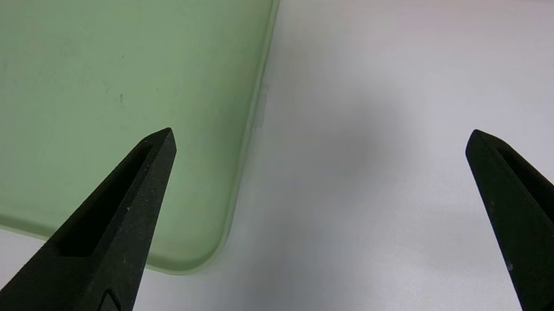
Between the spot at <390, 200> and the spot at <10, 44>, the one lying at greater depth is the spot at <10, 44>.
